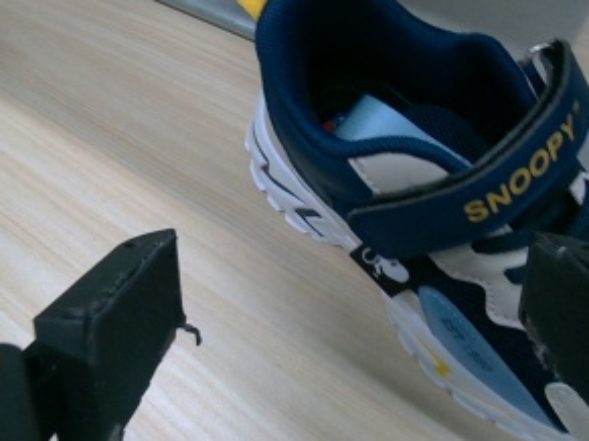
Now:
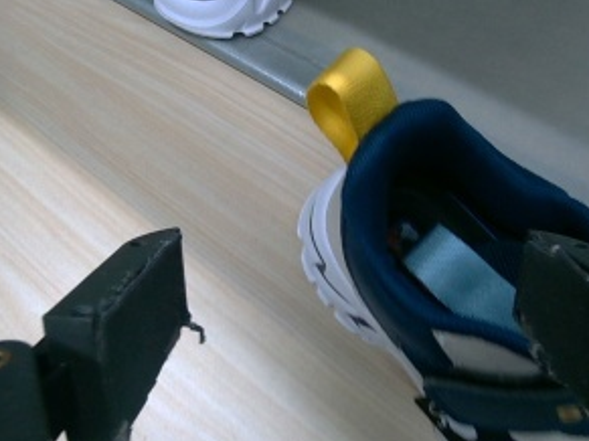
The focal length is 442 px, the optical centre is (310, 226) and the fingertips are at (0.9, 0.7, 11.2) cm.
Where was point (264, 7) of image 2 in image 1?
out of view
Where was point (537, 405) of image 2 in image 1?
[444, 205]
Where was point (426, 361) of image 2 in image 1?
[351, 201]
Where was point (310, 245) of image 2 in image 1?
[256, 152]
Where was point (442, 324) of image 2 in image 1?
[356, 151]
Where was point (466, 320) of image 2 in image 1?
[377, 140]
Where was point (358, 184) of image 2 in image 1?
[270, 36]
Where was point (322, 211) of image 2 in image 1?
[260, 114]
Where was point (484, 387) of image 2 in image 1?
[398, 201]
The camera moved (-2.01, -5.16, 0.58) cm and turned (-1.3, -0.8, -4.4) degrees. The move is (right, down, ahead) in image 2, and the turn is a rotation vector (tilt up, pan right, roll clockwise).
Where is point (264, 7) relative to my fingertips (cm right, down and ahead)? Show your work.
Match in image 1: out of view, so can't triangulate
Depth by eye: about 26.6 cm
Right of the camera = (x - centre x) * depth / focal length = (264 - 310) * 26.6 / 442 = -2.8 cm
Down from the camera = (y - centre y) * depth / focal length = (7 - 226) * 26.6 / 442 = -13.2 cm
From the fingertips = (right, down, depth) - fingertips = (-2.8, -13.2, 26.6) - (0.9, 0.7, 11.2) = (-3.7, -13.9, 15.4) cm
Between the fingers? no
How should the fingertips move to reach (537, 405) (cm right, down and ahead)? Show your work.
Match in image 1: (444, 205)
Lens distortion: small
Without the rotation = (444, 205) rotated by (1.3, 0.8, 4.4) degrees = (453, 205)
Parallax in y = 205 - 405 = -200 px
Pixels from centre = 205 - 226 = -21 px
Depth = (focal length * move down - pixels from centre * move ahead) / parallax = (442 * (-5.16) - (-21) * 0.58) / (-200) = (-2280.72 - (-12.18)) / (-200) = -2268.54 / (-200) = 11.3 cm
Right of the camera = (x - centre x) * depth / focal length = (537 - 310) * 11.3 / 442 = 5.8 cm
Down from the camera = (y - centre y) * depth / focal length = (405 - 226) * 11.3 / 442 = 4.6 cm
From the fingertips = (right, down, depth) - fingertips = (5.8, 4.6, 11.3) - (0.9, 0.7, 11.2) = (4.9, 3.9, 0.1) cm
Between the fingers? no
